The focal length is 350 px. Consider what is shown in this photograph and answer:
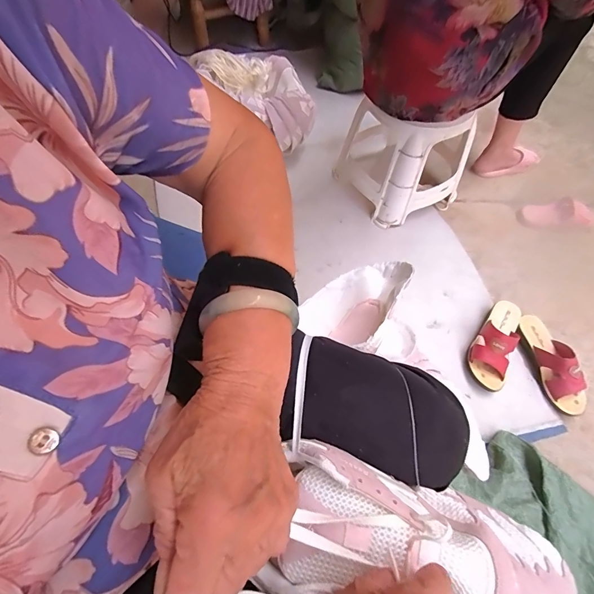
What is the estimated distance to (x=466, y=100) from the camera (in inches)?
26.82

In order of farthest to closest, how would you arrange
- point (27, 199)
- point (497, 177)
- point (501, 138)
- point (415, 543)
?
1. point (497, 177)
2. point (501, 138)
3. point (415, 543)
4. point (27, 199)

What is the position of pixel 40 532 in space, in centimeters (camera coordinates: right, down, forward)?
(-12.8, 11.8, 17.6)

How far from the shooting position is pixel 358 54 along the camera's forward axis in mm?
1181

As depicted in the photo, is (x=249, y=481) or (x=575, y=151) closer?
(x=249, y=481)

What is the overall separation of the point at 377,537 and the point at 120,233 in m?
0.276

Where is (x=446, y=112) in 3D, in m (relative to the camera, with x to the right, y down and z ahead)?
(0.303, -0.374, 0.717)

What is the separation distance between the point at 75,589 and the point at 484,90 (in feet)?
2.869

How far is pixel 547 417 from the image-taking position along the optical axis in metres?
0.756

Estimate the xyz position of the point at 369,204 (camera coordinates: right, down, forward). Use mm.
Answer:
(209, -266, 1018)

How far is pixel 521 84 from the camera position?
91.2cm

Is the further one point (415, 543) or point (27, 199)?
point (415, 543)

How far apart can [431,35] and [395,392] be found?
1.996 ft

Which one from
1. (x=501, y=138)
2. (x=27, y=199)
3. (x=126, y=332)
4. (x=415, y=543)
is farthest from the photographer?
(x=501, y=138)

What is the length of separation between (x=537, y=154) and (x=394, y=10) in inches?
35.17

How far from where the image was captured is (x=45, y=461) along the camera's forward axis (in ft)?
0.574

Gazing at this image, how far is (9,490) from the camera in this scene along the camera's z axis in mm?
165

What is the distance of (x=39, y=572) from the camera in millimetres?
180

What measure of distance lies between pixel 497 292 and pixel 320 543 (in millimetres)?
900

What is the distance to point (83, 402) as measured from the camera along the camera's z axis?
18.8 centimetres

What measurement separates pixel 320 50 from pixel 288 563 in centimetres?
156.3

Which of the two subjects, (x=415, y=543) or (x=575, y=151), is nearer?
(x=415, y=543)

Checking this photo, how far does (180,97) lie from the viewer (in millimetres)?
218
